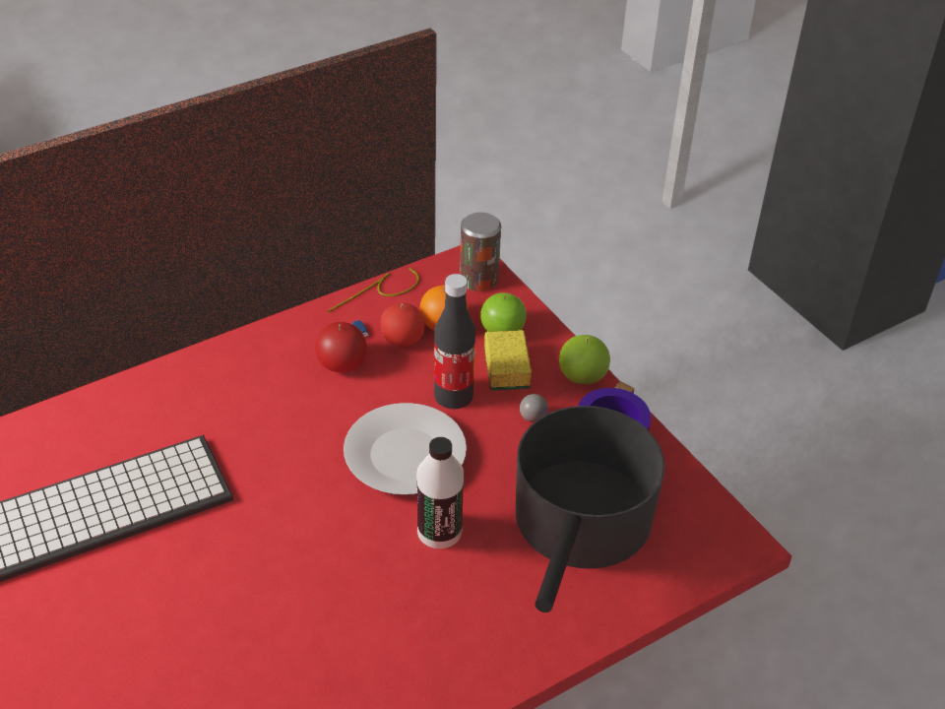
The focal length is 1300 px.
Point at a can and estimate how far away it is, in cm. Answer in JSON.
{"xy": [480, 250], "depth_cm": 211.6}
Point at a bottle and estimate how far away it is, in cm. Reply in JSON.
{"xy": [454, 348], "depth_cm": 189.6}
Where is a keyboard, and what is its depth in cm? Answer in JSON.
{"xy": [108, 505], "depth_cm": 181.5}
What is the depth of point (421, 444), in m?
1.926
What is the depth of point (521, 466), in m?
1.820
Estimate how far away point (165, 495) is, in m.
1.831
